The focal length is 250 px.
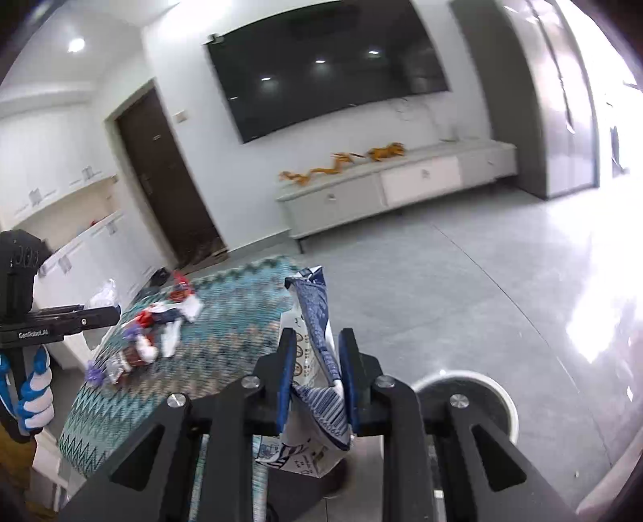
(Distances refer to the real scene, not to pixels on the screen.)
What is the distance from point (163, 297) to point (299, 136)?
52.79 inches

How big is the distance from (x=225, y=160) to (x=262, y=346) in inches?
63.42

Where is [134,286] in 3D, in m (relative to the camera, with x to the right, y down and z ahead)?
(-1.834, 0.158, 1.958)

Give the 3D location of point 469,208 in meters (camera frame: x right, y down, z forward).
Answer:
(1.033, -0.426, 1.415)

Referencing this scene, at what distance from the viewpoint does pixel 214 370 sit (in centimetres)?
31.8

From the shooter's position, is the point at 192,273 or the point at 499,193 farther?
the point at 192,273

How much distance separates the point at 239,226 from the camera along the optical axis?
182.7 cm

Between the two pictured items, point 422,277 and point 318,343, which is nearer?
point 318,343

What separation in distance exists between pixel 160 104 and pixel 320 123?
5.897 ft

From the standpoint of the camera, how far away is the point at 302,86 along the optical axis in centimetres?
125.8

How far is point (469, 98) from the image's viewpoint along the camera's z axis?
51.37 inches

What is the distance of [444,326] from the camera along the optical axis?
0.785 meters

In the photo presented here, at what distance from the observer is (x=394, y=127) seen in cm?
146.3

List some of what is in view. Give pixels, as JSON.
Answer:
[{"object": "bin", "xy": [461, 397]}]

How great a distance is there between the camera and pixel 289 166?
158.1 centimetres

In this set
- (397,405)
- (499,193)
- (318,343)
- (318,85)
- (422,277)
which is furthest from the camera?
(499,193)

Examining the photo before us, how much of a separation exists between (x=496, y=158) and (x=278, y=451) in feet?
6.460

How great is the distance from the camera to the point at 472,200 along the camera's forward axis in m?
1.502
